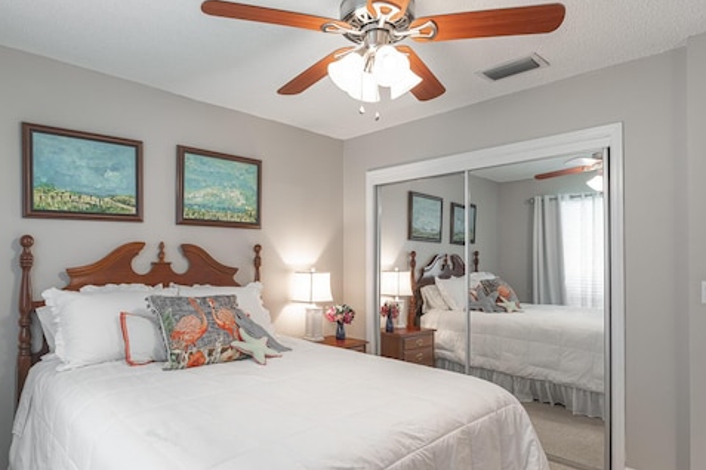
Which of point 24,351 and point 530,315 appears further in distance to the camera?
point 530,315

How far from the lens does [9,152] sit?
8.29ft

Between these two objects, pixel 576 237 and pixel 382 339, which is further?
pixel 382 339

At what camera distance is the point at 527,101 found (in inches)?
129

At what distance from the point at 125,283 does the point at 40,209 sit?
25.1 inches

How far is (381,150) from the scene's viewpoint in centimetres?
420

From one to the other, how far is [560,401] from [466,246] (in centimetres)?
121

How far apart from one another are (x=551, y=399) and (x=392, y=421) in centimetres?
198

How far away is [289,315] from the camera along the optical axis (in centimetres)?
389

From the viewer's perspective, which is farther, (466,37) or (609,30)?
(609,30)

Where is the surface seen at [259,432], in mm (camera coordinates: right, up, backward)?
(-294, -621, -1421)

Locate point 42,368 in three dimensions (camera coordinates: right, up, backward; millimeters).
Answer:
(-1598, -689, -2282)

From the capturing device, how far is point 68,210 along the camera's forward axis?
2.70 meters

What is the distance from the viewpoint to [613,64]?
289cm

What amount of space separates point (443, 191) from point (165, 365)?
7.95 ft

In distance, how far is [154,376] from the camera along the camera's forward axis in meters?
2.07

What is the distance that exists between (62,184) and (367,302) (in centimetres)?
258

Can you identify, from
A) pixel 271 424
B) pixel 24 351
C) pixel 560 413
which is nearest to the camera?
pixel 271 424

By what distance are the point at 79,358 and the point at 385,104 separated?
8.71ft

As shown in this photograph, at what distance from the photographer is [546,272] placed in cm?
317

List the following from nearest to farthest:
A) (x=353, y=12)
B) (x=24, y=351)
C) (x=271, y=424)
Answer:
(x=271, y=424)
(x=353, y=12)
(x=24, y=351)

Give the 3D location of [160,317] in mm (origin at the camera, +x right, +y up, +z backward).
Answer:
(-1009, -431, -2366)

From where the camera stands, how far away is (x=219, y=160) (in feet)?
11.4
